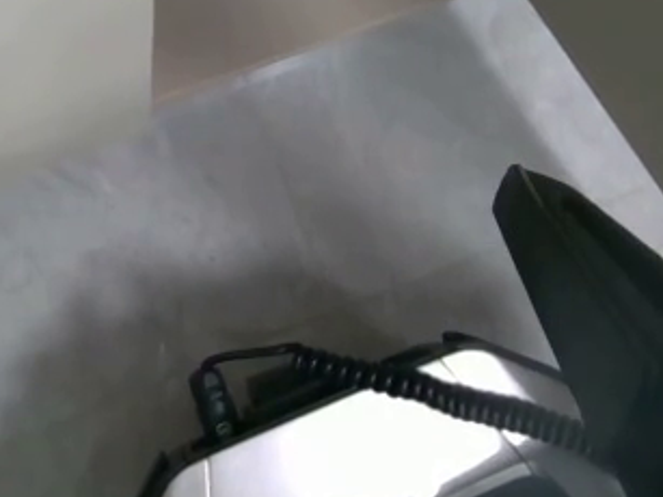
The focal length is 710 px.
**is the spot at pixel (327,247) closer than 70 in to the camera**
yes

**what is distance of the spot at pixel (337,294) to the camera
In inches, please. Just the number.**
30.5

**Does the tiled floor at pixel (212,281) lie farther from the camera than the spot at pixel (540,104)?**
no

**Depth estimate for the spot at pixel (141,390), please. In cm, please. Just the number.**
71.1

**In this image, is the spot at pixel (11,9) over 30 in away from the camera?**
no

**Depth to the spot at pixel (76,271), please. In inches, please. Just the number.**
27.3

